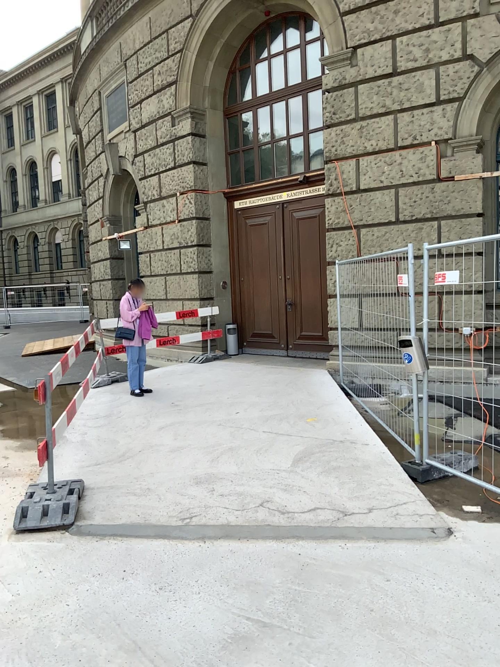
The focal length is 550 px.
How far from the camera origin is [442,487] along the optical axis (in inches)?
175

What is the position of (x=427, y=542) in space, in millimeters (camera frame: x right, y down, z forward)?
(1097, 1310, 3455)

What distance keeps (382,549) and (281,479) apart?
1.29 m

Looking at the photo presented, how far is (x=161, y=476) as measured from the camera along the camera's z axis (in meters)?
4.61

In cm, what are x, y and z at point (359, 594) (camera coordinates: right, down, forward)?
(56, 136, 287)

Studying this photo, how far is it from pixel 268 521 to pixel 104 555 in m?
1.09

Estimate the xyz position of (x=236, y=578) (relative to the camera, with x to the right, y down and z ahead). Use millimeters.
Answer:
(-77, 1354, 3043)

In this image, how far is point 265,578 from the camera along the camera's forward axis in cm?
304

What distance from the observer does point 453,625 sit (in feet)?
8.48

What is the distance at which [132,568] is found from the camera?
10.5ft

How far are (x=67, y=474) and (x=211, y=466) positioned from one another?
1212mm

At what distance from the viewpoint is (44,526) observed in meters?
3.72

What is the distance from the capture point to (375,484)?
4.36m

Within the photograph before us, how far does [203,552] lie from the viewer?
3.39m

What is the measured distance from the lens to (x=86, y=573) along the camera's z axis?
10.3 ft
